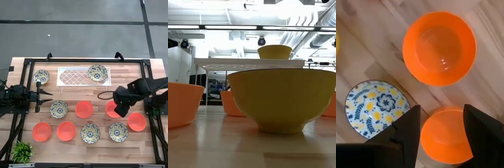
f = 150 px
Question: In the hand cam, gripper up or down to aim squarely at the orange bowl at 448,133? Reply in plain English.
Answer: Move down in the image.

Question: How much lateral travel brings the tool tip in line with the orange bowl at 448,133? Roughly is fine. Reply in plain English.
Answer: 1 inch to the right, roughly.

